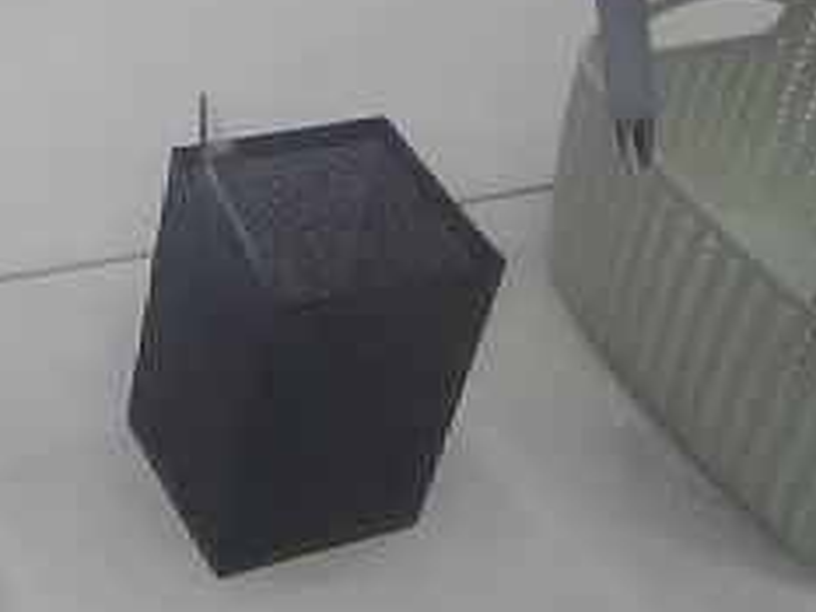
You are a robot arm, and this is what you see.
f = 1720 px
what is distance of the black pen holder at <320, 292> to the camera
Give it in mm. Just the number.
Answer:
445
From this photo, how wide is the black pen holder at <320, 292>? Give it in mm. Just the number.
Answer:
95
